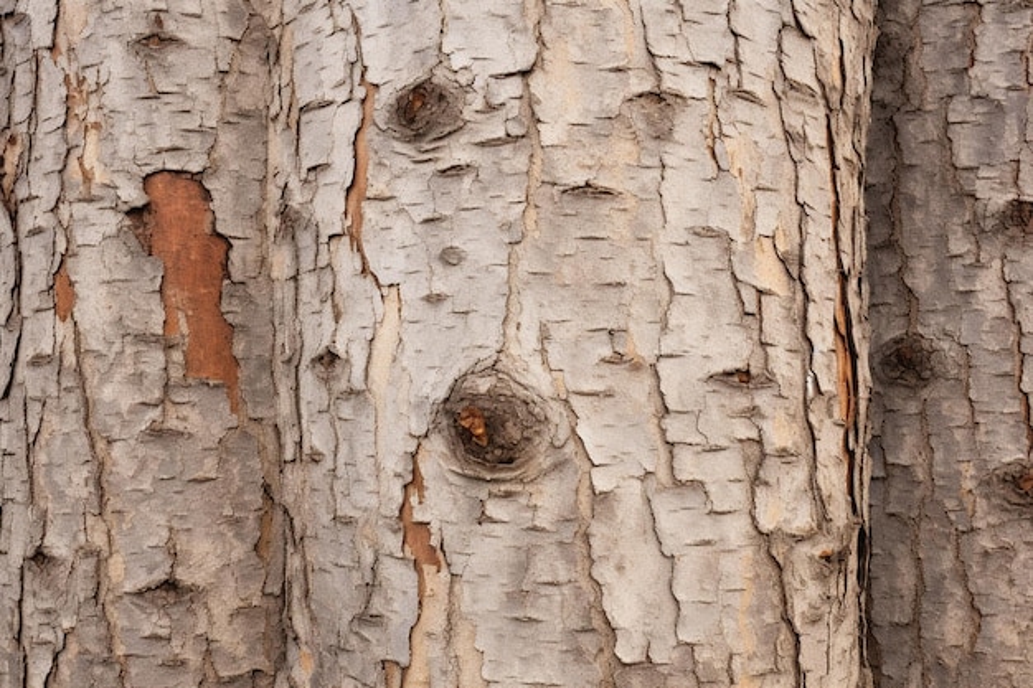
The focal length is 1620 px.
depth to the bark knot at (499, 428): 76.8 cm.
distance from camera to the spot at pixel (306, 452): 84.3 cm.
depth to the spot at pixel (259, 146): 91.6 cm.
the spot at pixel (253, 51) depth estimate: 92.1 cm.
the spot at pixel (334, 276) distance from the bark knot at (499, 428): 12.7 cm.
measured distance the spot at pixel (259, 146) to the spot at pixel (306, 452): 18.8 cm.
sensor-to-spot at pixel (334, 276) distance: 82.5 cm.
